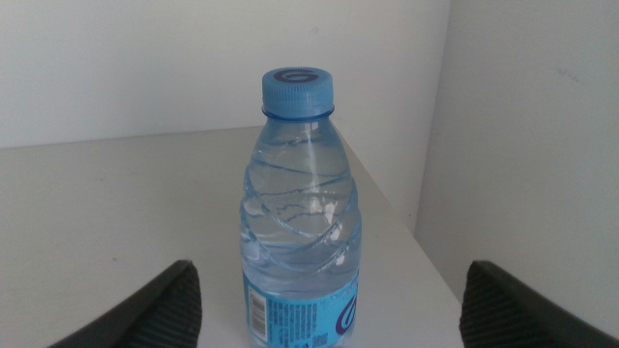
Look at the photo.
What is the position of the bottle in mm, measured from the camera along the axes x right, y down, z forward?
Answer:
(-4, 17, 198)
